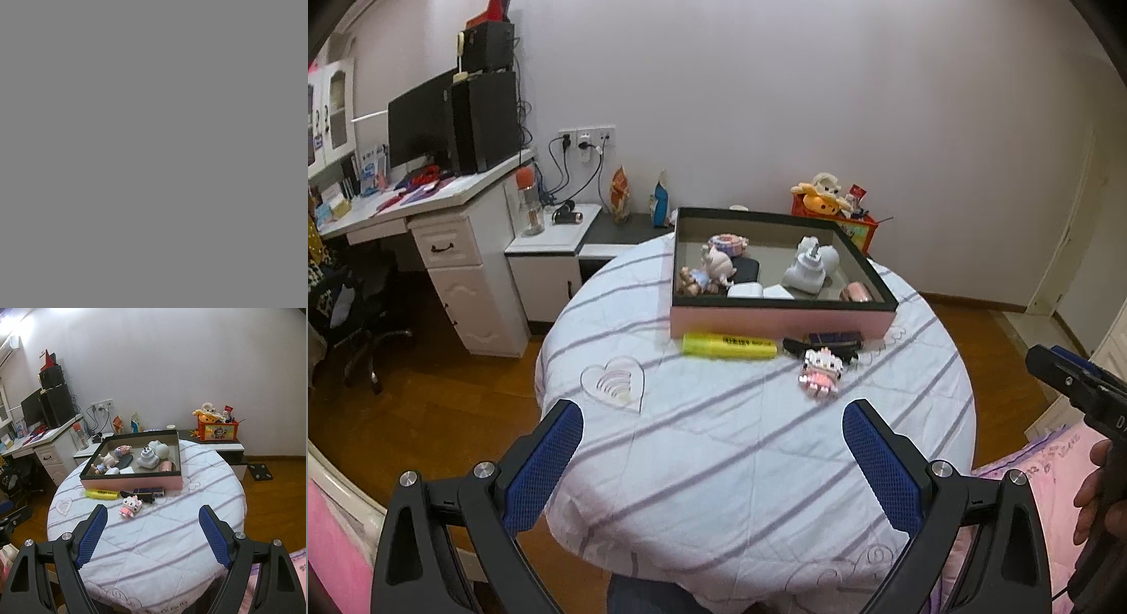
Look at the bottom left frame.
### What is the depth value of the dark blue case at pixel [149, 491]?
around 35.4 centimeters

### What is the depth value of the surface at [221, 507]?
around 28.9 centimeters

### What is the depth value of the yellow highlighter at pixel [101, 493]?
around 36.7 centimeters

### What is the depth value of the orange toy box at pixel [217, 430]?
around 107.1 centimeters

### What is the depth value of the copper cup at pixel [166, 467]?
around 36.9 centimeters

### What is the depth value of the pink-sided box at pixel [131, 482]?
around 36.2 centimeters

